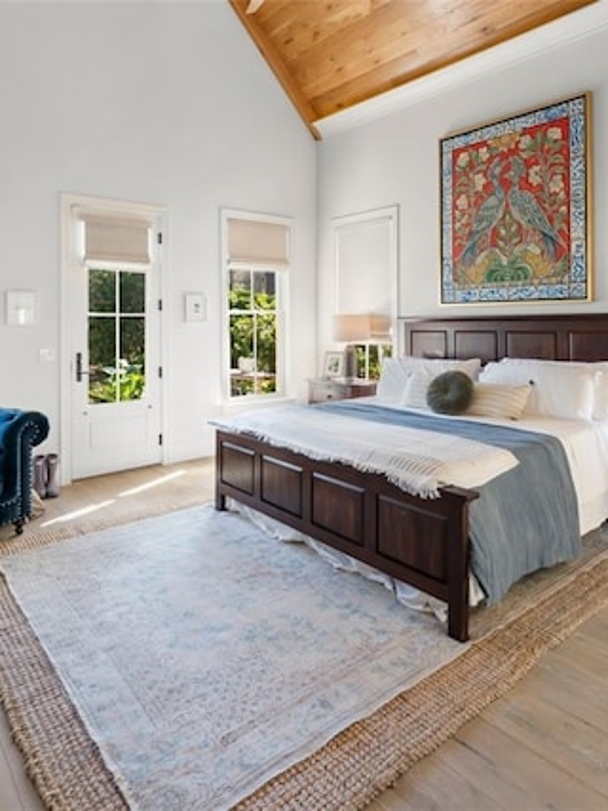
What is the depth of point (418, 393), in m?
4.312
